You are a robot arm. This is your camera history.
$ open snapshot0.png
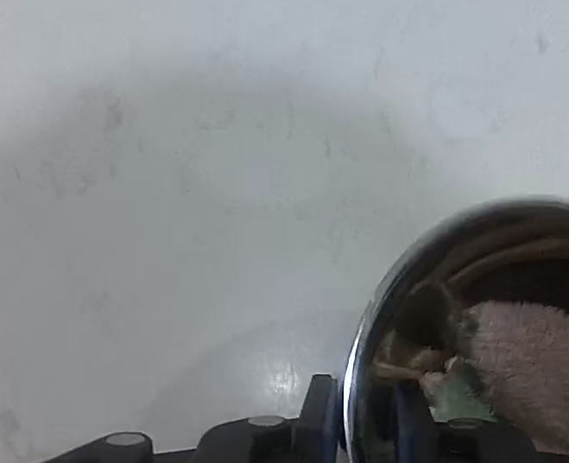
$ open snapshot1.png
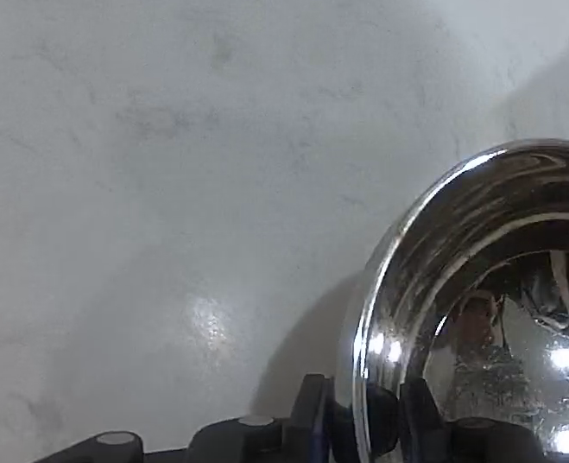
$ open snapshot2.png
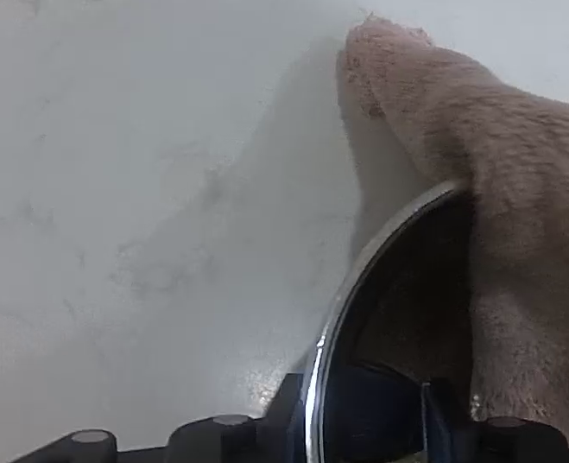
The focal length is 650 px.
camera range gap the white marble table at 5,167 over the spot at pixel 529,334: 5.3 cm
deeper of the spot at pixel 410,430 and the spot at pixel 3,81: the spot at pixel 3,81
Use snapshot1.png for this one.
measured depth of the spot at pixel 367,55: 22.7 cm
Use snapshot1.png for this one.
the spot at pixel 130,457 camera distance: 9.0 cm
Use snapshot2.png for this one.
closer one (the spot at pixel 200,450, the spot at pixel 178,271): the spot at pixel 200,450
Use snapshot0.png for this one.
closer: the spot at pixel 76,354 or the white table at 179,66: the spot at pixel 76,354
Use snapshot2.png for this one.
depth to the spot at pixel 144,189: 20.0 cm
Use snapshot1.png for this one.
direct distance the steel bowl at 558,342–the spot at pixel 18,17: 19.4 cm
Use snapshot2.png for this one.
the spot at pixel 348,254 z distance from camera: 20.1 cm
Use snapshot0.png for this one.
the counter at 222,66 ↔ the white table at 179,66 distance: 1.9 cm
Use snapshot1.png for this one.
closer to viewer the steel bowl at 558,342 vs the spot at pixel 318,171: the steel bowl at 558,342
